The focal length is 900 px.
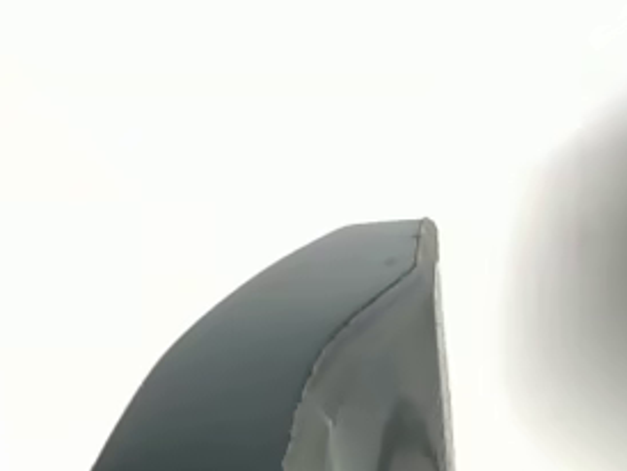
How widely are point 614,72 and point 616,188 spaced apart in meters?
0.035

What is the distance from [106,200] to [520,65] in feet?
0.489

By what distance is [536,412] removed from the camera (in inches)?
11.78

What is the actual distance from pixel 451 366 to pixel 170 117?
0.125 meters

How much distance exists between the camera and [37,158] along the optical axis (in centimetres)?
32.4

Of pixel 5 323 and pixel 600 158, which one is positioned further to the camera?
pixel 5 323

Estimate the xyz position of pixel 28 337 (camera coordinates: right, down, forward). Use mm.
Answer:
(-107, 40, 354)

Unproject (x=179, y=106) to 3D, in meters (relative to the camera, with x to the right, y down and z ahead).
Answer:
(-0.042, -0.041, 0.301)

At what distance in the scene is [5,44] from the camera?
31.2 centimetres

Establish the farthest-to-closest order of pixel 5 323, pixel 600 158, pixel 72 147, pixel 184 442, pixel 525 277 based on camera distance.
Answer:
pixel 5 323 → pixel 72 147 → pixel 525 277 → pixel 600 158 → pixel 184 442

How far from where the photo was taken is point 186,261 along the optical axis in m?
0.321

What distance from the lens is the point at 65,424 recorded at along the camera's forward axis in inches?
14.35

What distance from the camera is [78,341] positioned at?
34.8cm

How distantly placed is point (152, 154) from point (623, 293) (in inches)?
6.36

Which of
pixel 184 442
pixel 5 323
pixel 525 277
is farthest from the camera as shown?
pixel 5 323

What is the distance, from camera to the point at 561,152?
0.874 feet

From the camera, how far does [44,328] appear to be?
350 mm

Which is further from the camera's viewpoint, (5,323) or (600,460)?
(5,323)

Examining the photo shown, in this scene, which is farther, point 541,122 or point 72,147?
point 72,147

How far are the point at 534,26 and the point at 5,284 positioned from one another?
0.703ft

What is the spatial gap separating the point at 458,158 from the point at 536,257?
40mm

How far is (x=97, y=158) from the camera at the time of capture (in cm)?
31.7

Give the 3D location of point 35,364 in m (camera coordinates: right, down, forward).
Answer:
(-0.106, 0.051, 0.357)
